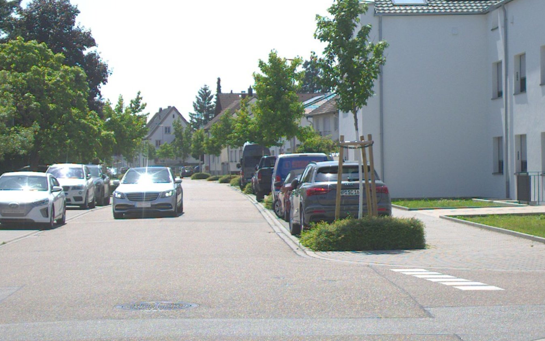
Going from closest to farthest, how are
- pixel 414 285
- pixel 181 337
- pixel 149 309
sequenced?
pixel 181 337, pixel 149 309, pixel 414 285

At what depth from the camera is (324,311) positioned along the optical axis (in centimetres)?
1375

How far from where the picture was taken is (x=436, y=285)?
53.0 feet

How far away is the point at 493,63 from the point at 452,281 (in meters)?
38.9

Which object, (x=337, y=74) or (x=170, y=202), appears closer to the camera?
(x=337, y=74)

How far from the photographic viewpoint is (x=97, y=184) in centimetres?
5093

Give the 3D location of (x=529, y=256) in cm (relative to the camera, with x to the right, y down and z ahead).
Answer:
(397, 131, 2146)

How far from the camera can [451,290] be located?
15630 millimetres

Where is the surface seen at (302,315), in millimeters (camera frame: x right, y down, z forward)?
(292, 1399, 13470)

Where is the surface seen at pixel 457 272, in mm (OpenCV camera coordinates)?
(2488, 1370, 18738)

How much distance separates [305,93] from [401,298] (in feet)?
113

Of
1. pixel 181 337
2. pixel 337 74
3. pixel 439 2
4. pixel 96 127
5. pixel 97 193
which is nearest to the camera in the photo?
pixel 181 337

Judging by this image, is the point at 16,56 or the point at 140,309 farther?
the point at 16,56

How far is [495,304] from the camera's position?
558 inches

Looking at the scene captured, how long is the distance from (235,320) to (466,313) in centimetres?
229

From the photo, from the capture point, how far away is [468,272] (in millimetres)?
18618

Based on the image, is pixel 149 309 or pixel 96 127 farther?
pixel 96 127

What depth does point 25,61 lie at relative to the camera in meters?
72.5

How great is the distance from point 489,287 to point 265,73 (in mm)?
34247

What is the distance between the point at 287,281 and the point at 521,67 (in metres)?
35.8

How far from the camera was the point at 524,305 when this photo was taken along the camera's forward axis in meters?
14.2

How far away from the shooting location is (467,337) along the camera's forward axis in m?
11.8

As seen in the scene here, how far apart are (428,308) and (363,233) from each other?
1007 centimetres
